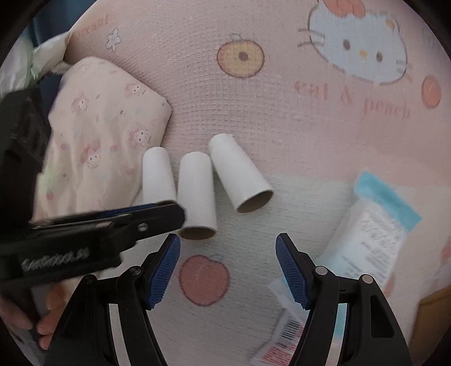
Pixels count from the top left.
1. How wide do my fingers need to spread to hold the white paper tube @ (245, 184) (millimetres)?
~40 mm
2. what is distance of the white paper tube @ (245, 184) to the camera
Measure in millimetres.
~172 mm
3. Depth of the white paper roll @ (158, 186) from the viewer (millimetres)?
~189 mm
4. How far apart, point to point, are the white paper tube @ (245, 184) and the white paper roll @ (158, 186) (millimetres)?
~98 mm
